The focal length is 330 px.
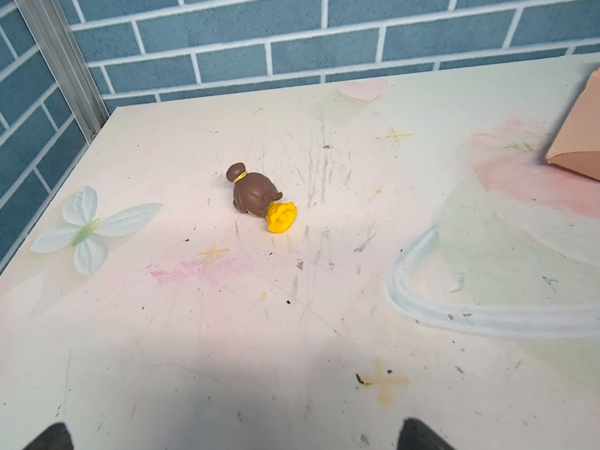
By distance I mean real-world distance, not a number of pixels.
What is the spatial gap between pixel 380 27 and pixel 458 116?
131mm

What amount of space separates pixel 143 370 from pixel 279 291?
0.097 meters

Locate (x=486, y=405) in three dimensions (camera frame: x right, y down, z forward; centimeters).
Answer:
(8.8, 8.2, 17.9)

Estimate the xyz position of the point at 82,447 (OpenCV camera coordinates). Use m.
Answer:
(-0.117, 0.112, 0.154)

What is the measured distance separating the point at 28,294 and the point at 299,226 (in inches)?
8.57

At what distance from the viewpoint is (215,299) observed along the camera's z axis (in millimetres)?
218

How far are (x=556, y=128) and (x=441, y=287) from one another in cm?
19.8

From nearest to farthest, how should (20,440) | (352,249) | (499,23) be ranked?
(20,440) < (352,249) < (499,23)

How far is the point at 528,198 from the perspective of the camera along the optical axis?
277mm

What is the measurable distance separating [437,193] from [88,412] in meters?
0.279

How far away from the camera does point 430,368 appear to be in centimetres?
19.1

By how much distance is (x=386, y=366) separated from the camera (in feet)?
0.625

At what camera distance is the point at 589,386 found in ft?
0.617

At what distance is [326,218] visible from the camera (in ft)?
0.875

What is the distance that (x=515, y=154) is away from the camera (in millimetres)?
311

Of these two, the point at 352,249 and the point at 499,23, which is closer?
the point at 352,249

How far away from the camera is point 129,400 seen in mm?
172

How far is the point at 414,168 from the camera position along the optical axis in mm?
304

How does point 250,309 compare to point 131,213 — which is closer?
point 250,309

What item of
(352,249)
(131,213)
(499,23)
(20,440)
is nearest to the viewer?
(20,440)

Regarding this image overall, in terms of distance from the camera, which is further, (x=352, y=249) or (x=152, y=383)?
(x=352, y=249)

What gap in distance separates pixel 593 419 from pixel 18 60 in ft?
1.736

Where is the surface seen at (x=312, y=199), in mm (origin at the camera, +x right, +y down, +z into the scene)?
(7, -18, 282)
